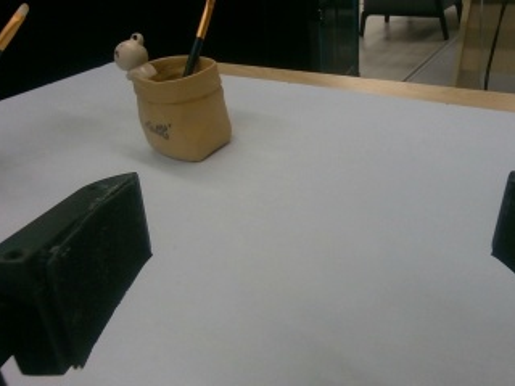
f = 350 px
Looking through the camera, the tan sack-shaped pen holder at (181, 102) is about 11.3 inches away.
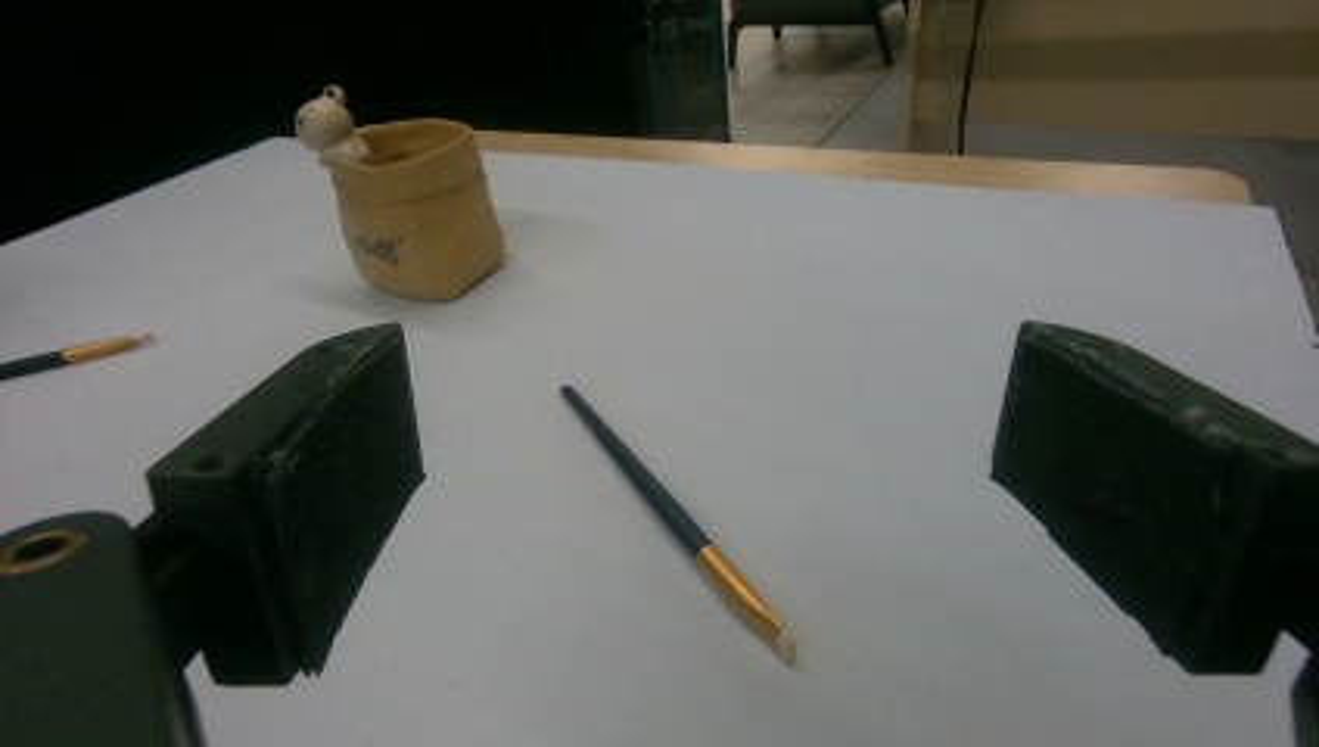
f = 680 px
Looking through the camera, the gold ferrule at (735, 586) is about 7.5 inches away.
